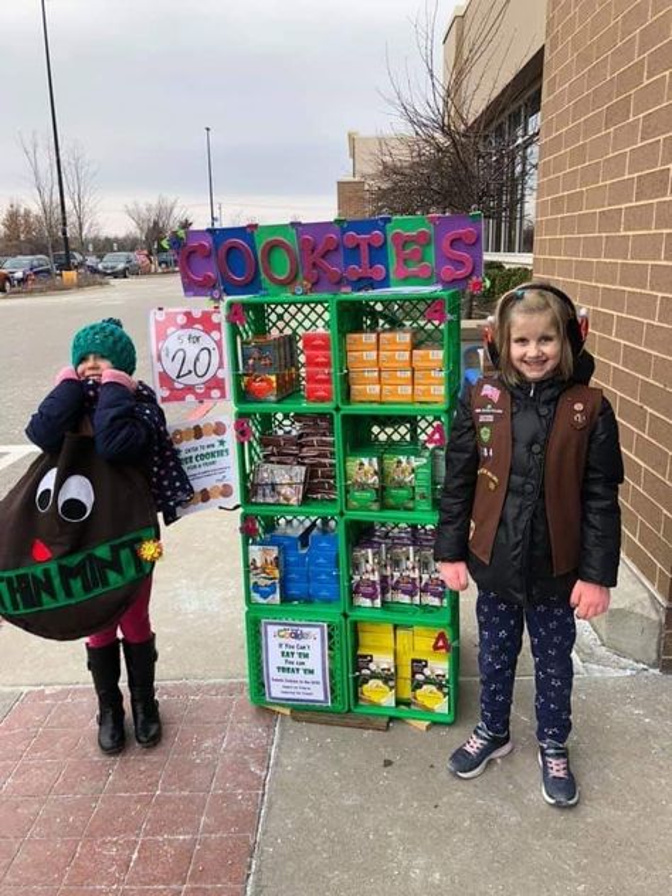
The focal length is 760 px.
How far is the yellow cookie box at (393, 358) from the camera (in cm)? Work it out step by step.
Edge pixels: (378, 360), (411, 360)
Physical size ≈ 12.5 cm
Apparent size = 411 − 378 = 33 px
Distance from the camera = focal length × physical size ÷ apparent size = 760 × 12.5 ÷ 33 = 287.9 cm
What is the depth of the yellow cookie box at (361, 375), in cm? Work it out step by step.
Edge pixels: (348, 376), (379, 375)
Physical size ≈ 12.0 cm
Apparent size = √((379 − 348)² + (376 − 375)²) = 31 px
Distance from the camera = focal length × physical size ÷ apparent size = 760 × 12.0 ÷ 31 = 294.2 cm
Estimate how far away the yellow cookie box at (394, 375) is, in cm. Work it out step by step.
Edge pixels: (380, 376), (412, 376)
Physical size ≈ 12.4 cm
Apparent size = 412 − 380 = 32 px
Distance from the camera = focal length × physical size ÷ apparent size = 760 × 12.4 ÷ 32 = 294.5 cm
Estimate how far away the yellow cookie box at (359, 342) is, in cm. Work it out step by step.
Edge pixels: (345, 342), (377, 342)
Physical size ≈ 12.3 cm
Apparent size = 377 − 345 = 32 px
Distance from the camera = focal length × physical size ÷ apparent size = 760 × 12.3 ÷ 32 = 292.1 cm
